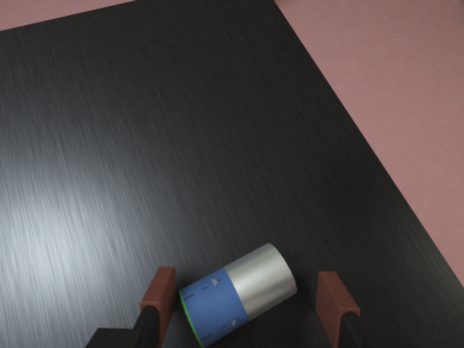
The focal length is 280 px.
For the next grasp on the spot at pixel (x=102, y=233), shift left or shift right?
left

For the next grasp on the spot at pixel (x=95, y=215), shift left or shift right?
left

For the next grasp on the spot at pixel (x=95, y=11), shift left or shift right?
left

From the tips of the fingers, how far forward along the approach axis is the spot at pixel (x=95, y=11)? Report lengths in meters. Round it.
0.13 m

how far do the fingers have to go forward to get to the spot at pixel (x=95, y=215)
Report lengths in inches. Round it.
1 in

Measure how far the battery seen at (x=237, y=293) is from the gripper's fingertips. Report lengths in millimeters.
19 mm

